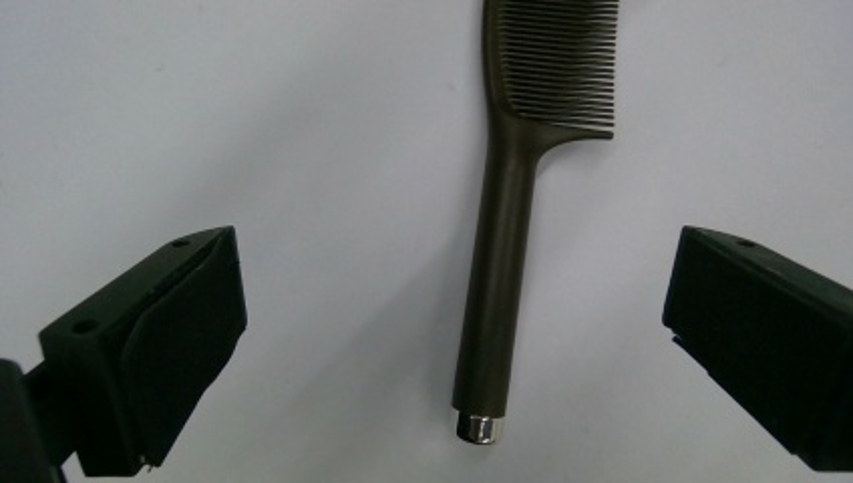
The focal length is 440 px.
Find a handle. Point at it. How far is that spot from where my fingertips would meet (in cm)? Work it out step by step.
Where the fingertips would meet: pixel (465, 249), depth ≈ 11.2 cm
Handle: pixel (483, 367), depth ≈ 14.7 cm
Forward = object depth - fingertip depth = 14.7 - 11.2 = 3.5 cm
Right of the fingertips ≈ 0.9 cm
Down from the fingertips ≈ 4.0 cm
Straight-line distance = √(forward² + right² + down²) = √(3.5² + 0.9² + 4.0²) = 5.4 cm
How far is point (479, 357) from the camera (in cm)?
14.8
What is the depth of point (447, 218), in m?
0.170
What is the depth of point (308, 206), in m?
0.168
